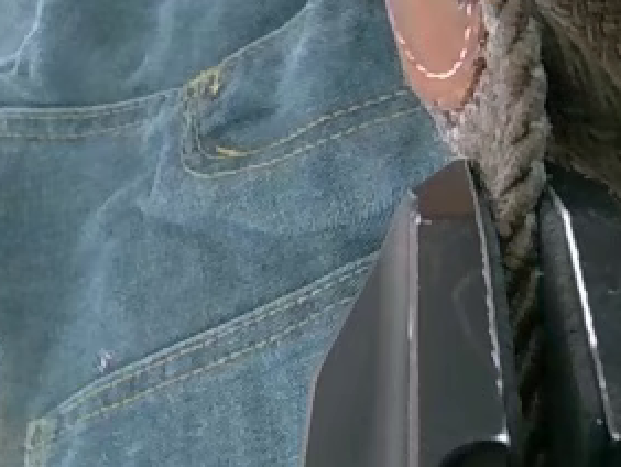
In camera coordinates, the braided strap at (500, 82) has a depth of 3.3 inches.
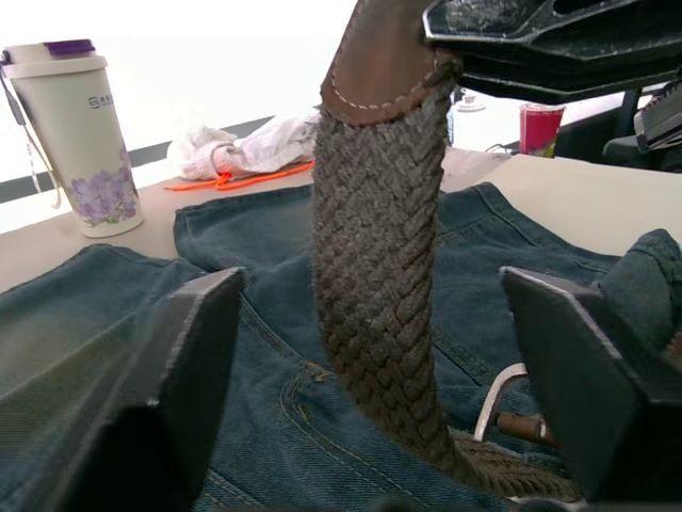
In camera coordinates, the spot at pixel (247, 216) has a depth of 17.5 inches.
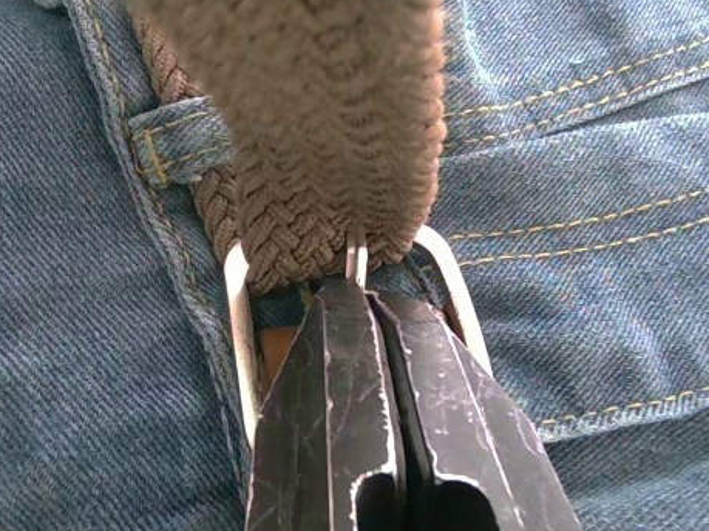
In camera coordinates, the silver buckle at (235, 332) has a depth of 3.9 inches.
